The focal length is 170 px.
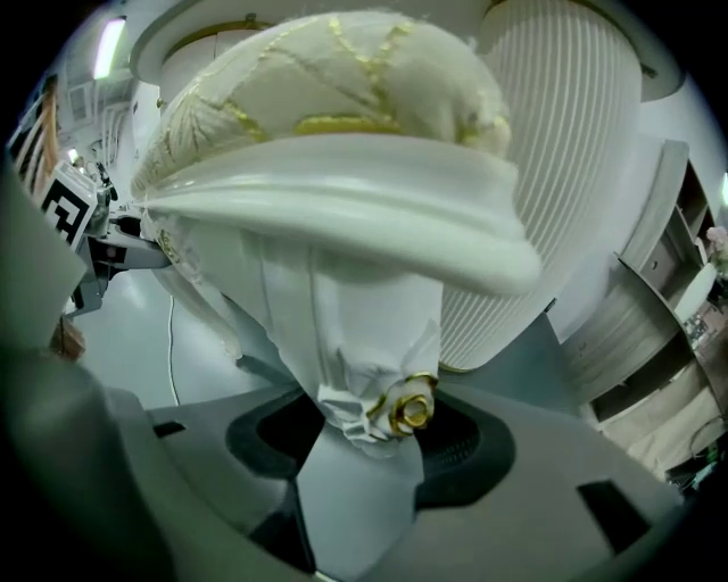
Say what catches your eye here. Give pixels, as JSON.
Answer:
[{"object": "fluted pedestal", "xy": [557, 171]}]

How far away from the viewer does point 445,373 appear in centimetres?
37.9
